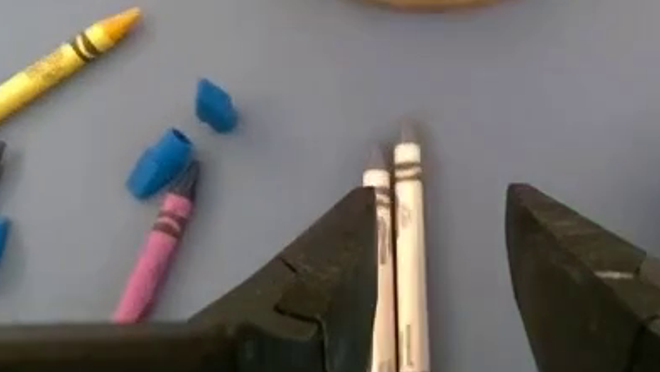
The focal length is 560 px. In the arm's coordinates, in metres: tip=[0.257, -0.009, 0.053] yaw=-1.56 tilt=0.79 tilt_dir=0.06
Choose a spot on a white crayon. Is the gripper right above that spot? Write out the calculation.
White crayon: at (414, 354)
Spot straight below the gripper: (432, 276)
Offset right in the image ≈ -0.005 m
Offset up in the image ≈ -0.021 m
Image right, in the arm's axes = (cos(yaw), sin(yaw)) = (cos(-1.56), sin(-1.56)) = (0.011, -1.000)
Image up, in the arm's axes = (-sin(yaw), cos(yaw)) = (1.000, 0.011)
Move = offset right * image right + offset up * image up = -0.005 * (0.011, -1.000) + (-0.021) * (1.000, 0.011) = (-0.021, 0.005) m
Goal = tip + move = (0.257, -0.009) + (-0.021, 0.005) = (0.236, -0.004) m
Length of the move = sqrt((-0.021)^2 + 0.005^2) = 0.022 m
Lined up (within 0.02 m)? 0.022 >= 0.02, so no
